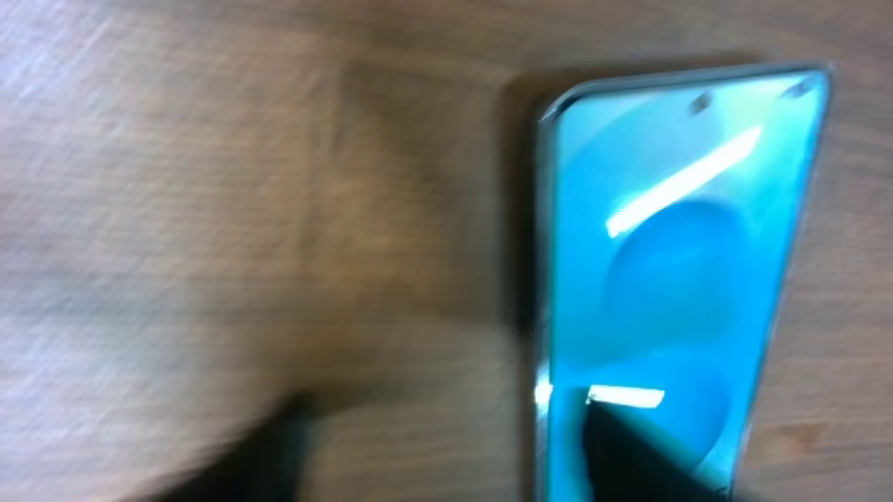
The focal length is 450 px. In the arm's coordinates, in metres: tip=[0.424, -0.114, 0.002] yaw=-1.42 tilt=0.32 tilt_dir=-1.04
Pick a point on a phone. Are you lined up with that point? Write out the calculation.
Phone: pixel (677, 151)
Spot straight below the gripper: (427, 376)
Error right in the image: about 0.053 m
Error up in the image: about 0.053 m
Image right, in the arm's axes = (cos(yaw), sin(yaw)) = (cos(-1.42), sin(-1.42)) = (0.150, -0.989)
Image up, in the arm's axes = (-sin(yaw), cos(yaw)) = (0.989, 0.150)
Move = error right * image right + error up * image up = 0.053 * (0.150, -0.989) + 0.053 * (0.989, 0.150) = (0.060, -0.044) m
Goal = tip + move = (0.424, -0.114) + (0.060, -0.044) = (0.484, -0.158) m
Length of the move = sqrt(0.060^2 + (-0.044)^2) = 0.074 m
Lined up (within 0.02 m)? 0.074 >= 0.02, so no
